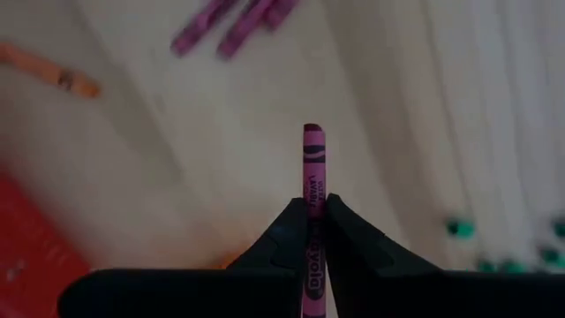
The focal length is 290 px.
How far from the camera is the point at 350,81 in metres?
0.160

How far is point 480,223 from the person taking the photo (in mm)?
197

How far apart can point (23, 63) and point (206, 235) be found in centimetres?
13.3

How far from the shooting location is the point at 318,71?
6.20 inches

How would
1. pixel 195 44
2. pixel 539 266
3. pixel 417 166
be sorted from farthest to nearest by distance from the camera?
pixel 539 266, pixel 417 166, pixel 195 44

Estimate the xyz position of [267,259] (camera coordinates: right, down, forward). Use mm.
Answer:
(-4, 21, 62)

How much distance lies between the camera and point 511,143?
178 millimetres

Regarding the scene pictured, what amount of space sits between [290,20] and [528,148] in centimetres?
16.8

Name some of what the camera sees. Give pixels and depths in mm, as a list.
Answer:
- magenta crayon (313, 168): 97 mm

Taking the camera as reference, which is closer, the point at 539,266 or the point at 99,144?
the point at 99,144

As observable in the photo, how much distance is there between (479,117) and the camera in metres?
0.171

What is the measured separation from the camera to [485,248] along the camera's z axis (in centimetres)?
20.5

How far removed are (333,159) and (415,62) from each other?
7.1 cm

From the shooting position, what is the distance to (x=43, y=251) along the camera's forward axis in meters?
0.160

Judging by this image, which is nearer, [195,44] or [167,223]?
[195,44]

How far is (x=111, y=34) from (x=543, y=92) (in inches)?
9.60

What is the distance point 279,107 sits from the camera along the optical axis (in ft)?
0.534

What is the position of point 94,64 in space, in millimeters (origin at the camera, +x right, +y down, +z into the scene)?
(-101, -50, 150)
